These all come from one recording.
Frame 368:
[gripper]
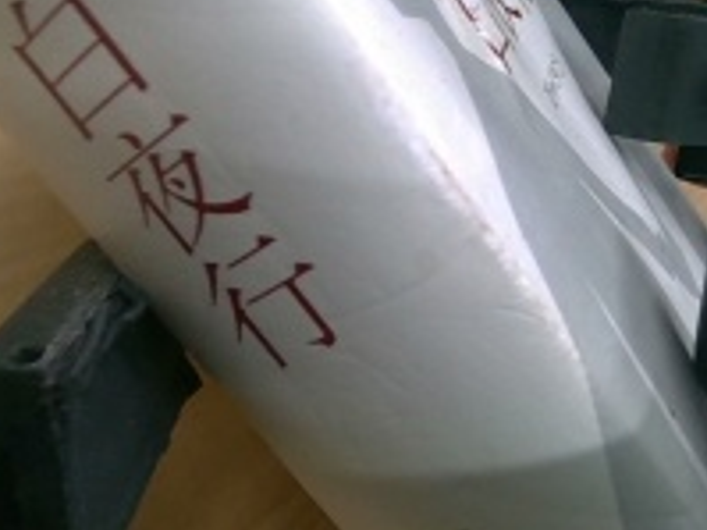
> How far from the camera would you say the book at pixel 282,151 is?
2.7 inches
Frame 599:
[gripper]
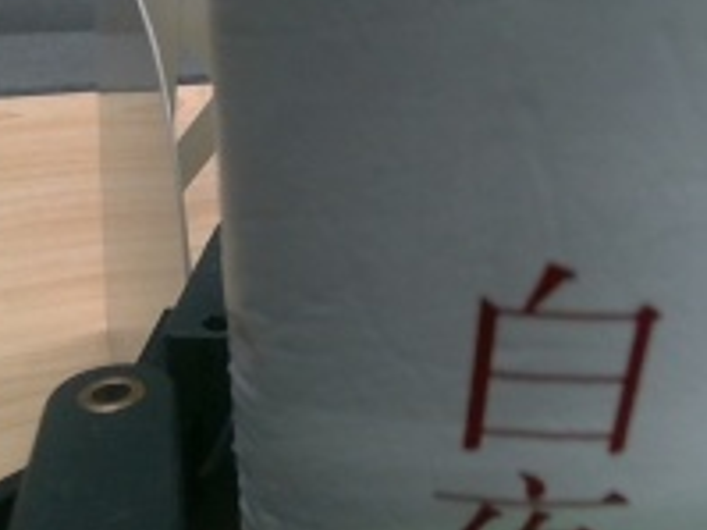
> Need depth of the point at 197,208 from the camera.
13.9 inches
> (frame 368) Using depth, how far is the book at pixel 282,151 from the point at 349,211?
0.3 inches
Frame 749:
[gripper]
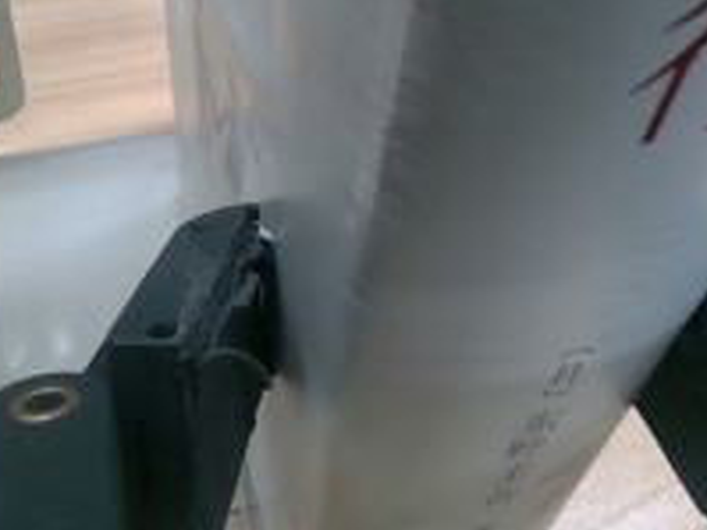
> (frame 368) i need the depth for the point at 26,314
2.8 inches
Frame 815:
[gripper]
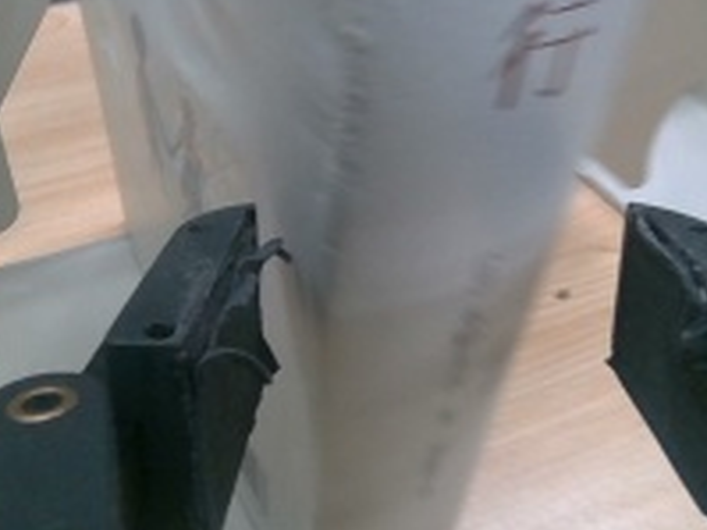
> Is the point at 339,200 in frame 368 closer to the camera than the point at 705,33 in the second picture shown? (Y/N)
N
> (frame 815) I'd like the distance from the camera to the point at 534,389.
9.0 inches
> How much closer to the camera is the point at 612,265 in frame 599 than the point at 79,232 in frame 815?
8.1 inches
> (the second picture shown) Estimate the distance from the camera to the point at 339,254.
2.2 inches
